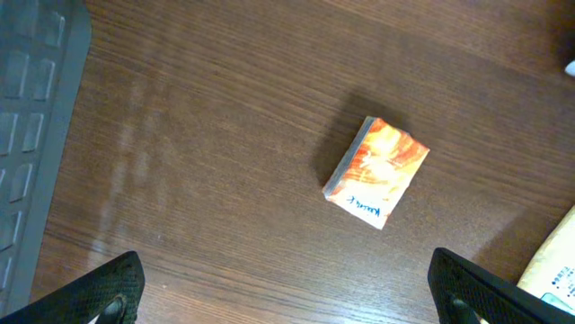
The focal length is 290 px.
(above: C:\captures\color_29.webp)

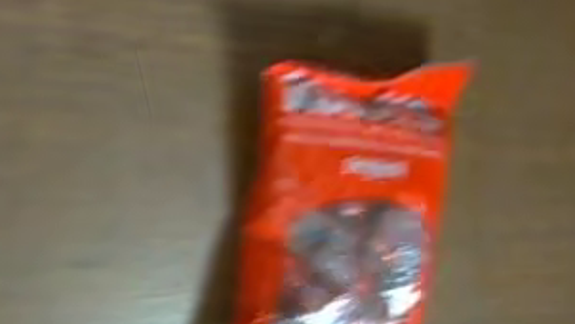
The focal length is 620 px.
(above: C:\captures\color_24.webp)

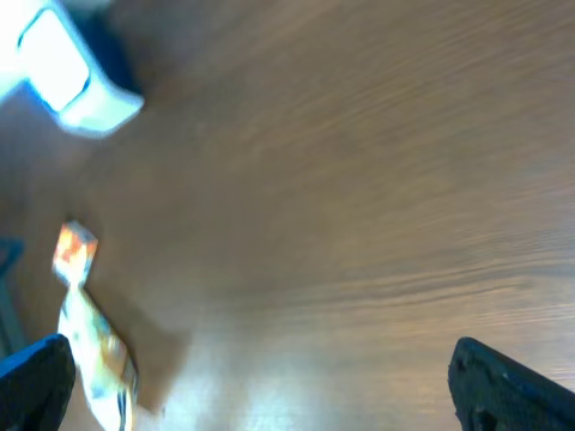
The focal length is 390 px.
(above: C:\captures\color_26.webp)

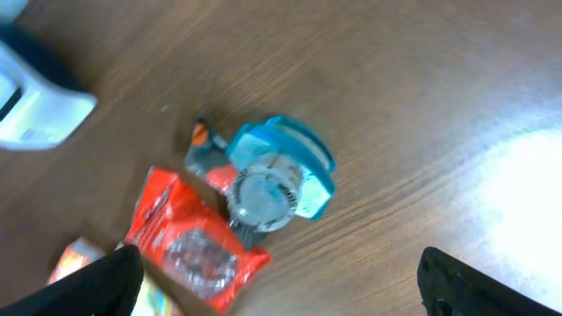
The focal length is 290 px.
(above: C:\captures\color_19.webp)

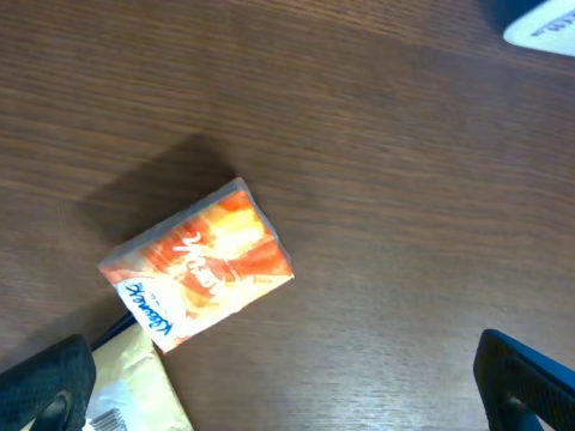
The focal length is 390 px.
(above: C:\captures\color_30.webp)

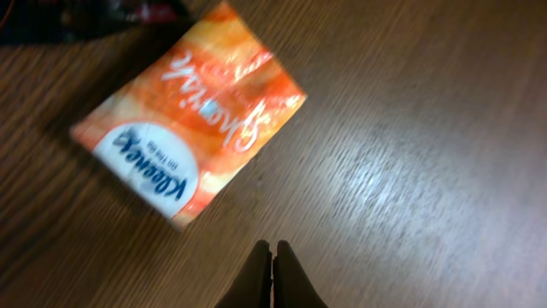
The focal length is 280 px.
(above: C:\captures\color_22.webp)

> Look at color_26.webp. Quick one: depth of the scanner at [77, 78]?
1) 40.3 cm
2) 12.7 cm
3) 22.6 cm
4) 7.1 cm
1) 40.3 cm
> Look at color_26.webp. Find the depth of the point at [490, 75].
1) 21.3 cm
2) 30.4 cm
2) 30.4 cm
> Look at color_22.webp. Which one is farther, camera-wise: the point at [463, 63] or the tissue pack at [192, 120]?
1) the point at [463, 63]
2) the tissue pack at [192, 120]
1) the point at [463, 63]
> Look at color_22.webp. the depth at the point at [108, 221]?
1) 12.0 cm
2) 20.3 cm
1) 12.0 cm
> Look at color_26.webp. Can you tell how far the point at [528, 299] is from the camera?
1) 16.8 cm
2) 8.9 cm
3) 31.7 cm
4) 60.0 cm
3) 31.7 cm
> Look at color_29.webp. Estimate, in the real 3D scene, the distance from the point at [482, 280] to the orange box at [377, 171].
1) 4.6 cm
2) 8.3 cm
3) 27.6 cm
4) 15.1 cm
4) 15.1 cm
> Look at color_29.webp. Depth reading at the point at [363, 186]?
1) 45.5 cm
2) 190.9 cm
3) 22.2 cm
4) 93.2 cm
3) 22.2 cm
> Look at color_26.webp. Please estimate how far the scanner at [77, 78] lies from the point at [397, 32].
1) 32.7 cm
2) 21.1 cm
1) 32.7 cm
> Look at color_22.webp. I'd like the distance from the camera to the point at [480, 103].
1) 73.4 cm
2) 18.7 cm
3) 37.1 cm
2) 18.7 cm
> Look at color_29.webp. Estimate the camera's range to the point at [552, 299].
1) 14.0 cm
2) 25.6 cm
2) 25.6 cm
